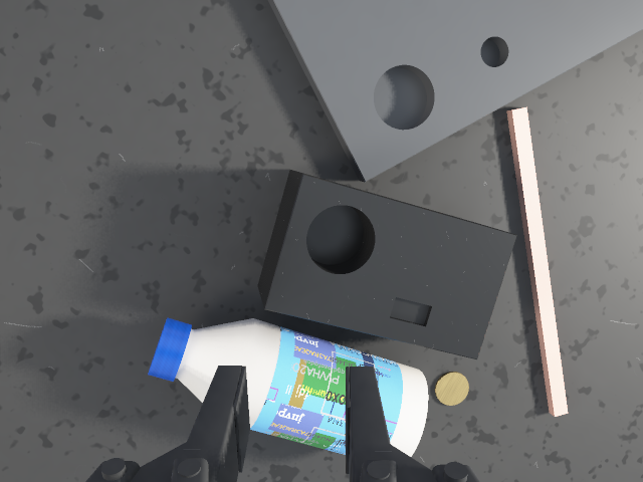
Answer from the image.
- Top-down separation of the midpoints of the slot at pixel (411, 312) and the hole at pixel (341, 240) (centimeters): 5.2
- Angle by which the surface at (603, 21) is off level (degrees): 0
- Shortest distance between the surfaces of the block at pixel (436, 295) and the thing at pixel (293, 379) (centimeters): 1.3
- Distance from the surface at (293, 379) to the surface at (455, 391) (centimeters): 12.2
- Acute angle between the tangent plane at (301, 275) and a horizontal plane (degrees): 0
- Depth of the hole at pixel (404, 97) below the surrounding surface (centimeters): 1.3
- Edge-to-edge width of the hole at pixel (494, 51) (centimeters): 1.6
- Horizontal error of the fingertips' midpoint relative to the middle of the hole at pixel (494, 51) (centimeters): 17.6
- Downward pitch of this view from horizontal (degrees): 77
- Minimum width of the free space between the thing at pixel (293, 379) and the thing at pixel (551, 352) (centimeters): 8.6
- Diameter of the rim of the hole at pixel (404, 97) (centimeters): 3.4
